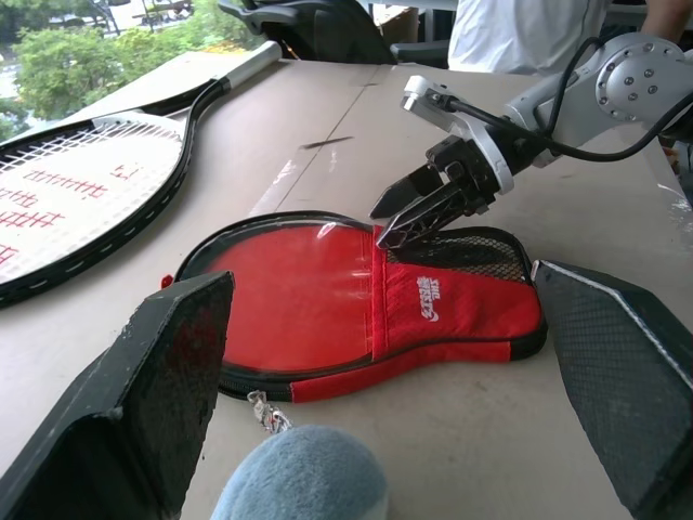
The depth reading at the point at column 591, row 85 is 28.9 centimetres.
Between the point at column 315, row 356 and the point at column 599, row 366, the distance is 20.7 centimetres.
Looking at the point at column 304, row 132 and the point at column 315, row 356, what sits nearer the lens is the point at column 315, row 356.
